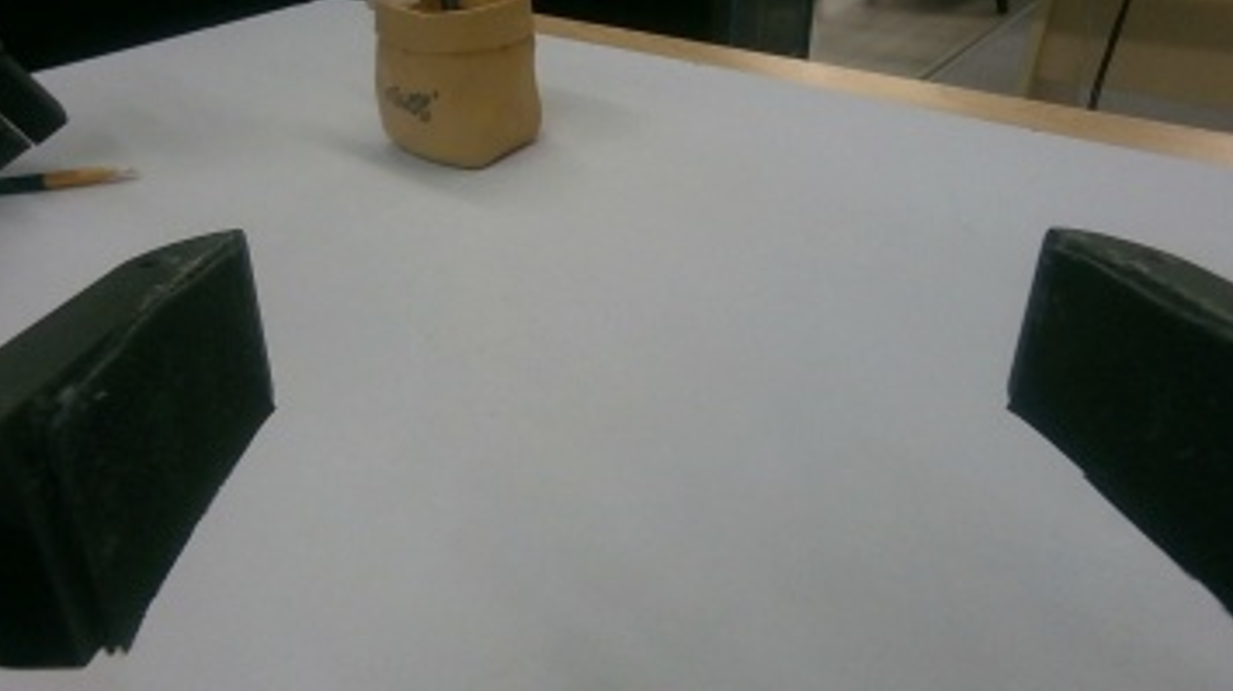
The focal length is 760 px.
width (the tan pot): 3.0 inches.
